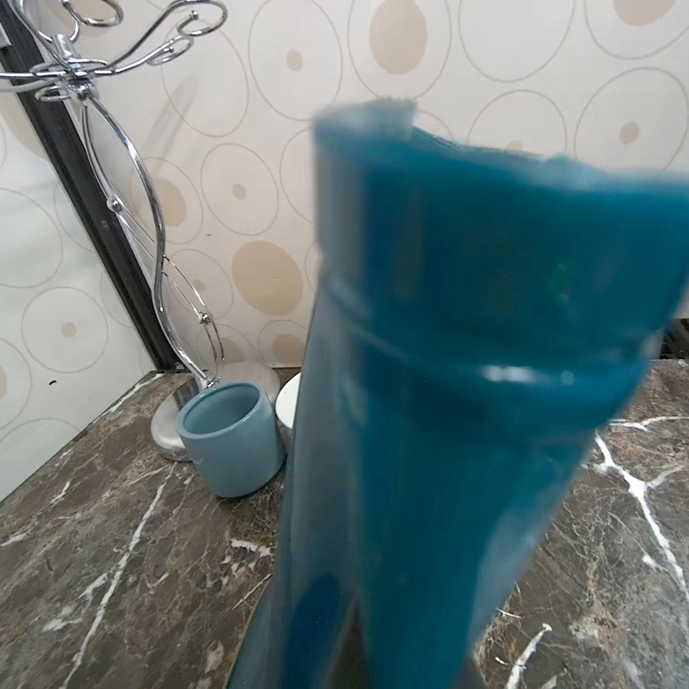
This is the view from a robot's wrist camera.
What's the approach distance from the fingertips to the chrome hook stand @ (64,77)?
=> Estimated 29.2 centimeters.
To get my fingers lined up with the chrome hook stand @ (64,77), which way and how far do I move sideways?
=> About 26.0 centimeters left.
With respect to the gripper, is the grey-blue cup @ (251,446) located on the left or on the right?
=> Going by the photo, left.
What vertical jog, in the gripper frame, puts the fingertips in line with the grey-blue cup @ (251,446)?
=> Shift 13.4 centimeters down.
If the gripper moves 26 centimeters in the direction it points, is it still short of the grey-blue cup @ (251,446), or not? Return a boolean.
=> False
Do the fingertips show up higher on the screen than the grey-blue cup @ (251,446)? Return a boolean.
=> False.
